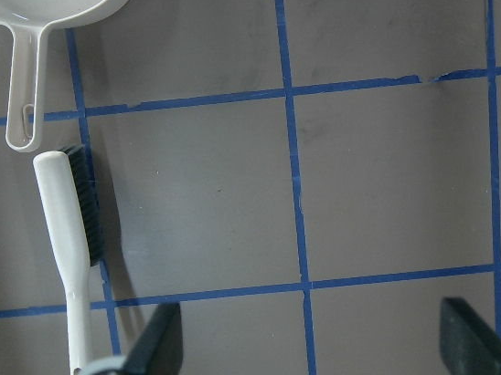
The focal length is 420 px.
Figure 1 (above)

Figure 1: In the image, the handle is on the left.
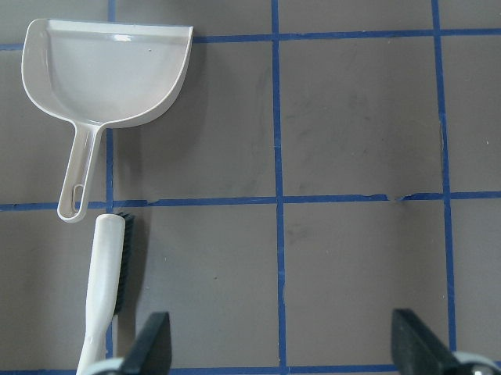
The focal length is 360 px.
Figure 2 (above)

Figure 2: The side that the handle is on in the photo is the left.
